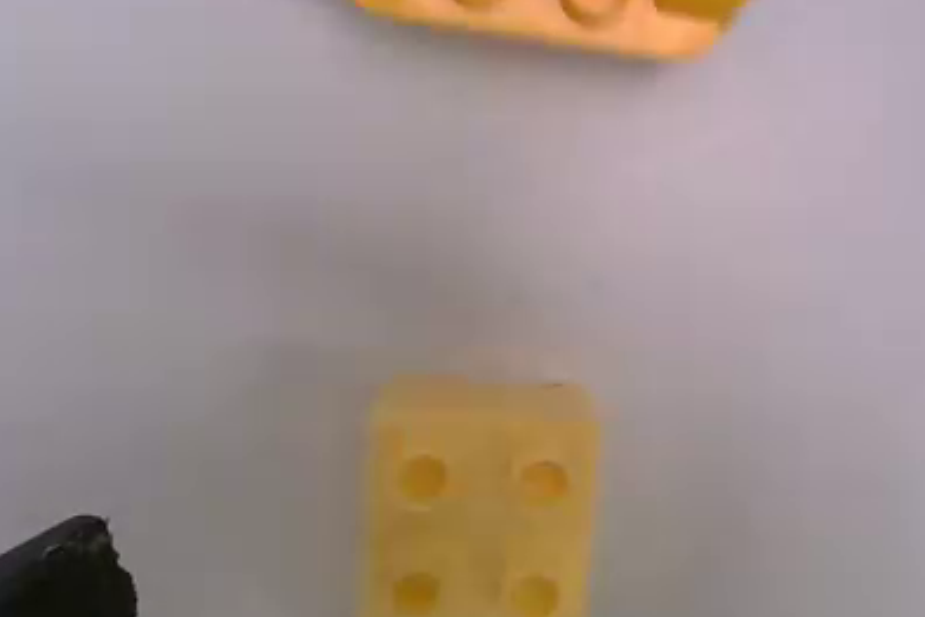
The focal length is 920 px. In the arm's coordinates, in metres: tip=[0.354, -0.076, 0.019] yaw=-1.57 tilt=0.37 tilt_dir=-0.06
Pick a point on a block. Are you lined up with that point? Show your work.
Block: at (483, 469)
Where the gripper would land: (562, 470)
Error right in the picture ≈ -0.011 m
Error up in the picture ≈ 0.000 m
Picture right, in the arm's axes = (cos(yaw), sin(yaw)) = (cos(-1.57), sin(-1.57)) = (0.001, -1.000)
Picture up, in the arm's axes = (-sin(yaw), cos(yaw)) = (1.000, 0.001)
Move = error right × picture right + error up × picture up = -0.011 × (0.001, -1.000) + 0.000 × (1.000, 0.001) = (0.000, 0.011) m
New position = tip + move = (0.354, -0.076) + (0.000, 0.011) = (0.354, -0.065) m
Length of the move = √(0.000² + 0.011²) = 0.011 m
Lined up (within 0.02 m)? 0.011 < 0.02, so yes
